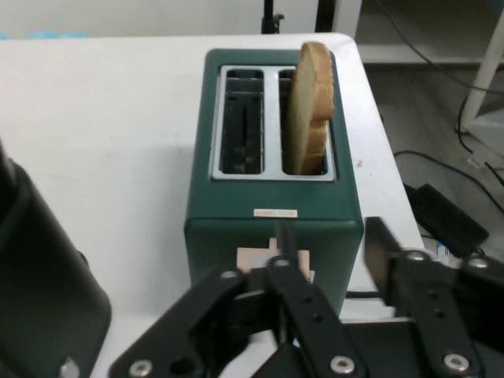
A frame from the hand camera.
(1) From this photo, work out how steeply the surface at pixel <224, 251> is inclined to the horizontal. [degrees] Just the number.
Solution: 90
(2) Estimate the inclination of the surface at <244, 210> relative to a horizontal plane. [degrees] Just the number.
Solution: 2
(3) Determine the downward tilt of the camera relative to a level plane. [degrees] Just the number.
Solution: 49
